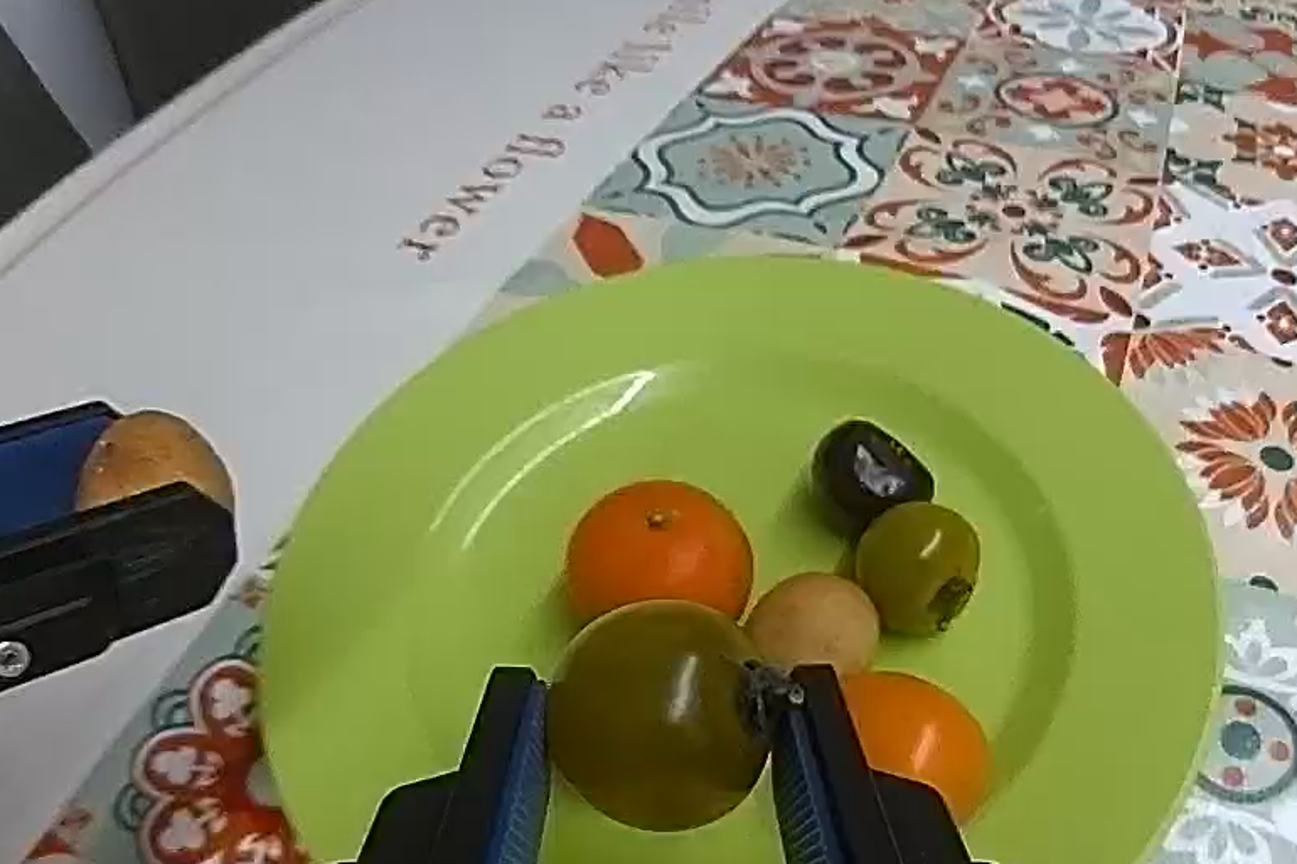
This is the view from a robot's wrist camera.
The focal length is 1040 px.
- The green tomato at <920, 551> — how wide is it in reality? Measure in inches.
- About 1.0 in.
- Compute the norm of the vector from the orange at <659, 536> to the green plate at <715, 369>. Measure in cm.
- 8.2 cm or so.
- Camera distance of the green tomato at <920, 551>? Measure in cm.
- 21.3 cm, roughly.
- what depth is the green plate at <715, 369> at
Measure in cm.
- Around 28.9 cm.
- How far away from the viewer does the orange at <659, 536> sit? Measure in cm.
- Depth: 21.8 cm.
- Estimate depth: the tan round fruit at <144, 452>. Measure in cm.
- It's about 14.6 cm away.
